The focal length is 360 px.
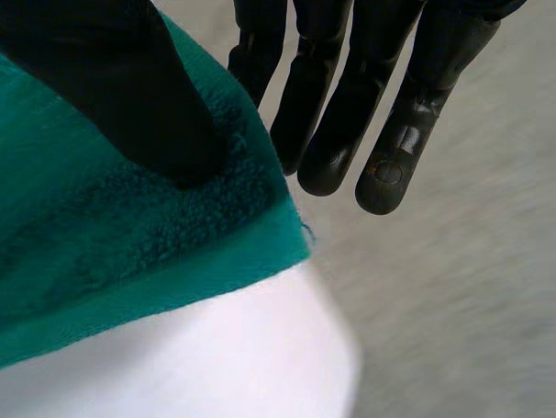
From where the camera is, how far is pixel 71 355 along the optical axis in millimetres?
257

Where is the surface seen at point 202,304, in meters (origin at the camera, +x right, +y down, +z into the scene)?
(-0.083, 0.104, 0.394)

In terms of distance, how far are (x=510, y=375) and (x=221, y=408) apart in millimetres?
483

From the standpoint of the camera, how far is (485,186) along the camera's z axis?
1.734ft

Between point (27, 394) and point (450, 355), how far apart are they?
0.59 metres

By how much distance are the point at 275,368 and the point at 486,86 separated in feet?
1.54

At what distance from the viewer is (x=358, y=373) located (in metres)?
0.66

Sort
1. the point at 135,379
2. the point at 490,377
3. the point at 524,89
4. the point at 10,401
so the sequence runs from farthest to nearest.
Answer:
the point at 490,377
the point at 524,89
the point at 135,379
the point at 10,401

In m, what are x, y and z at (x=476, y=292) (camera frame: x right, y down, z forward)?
(0.307, 0.129, 0.565)

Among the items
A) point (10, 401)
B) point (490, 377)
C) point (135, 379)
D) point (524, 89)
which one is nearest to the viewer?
point (10, 401)

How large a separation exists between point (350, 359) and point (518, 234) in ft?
1.10

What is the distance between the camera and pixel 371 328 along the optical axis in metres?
0.64

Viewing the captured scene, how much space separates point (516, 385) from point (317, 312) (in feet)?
1.06

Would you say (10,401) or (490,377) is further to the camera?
(490,377)

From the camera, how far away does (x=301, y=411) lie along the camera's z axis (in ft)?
1.46

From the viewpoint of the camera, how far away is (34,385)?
0.23m

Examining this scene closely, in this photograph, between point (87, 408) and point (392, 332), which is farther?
point (392, 332)

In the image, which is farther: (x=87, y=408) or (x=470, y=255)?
(x=470, y=255)

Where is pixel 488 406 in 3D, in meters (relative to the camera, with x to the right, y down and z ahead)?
(0.343, 0.322, 0.598)

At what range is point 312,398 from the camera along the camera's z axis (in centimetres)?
48.0

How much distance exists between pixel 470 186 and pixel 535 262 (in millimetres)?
143

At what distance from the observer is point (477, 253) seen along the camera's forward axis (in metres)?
0.55

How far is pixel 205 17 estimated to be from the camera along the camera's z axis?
608mm
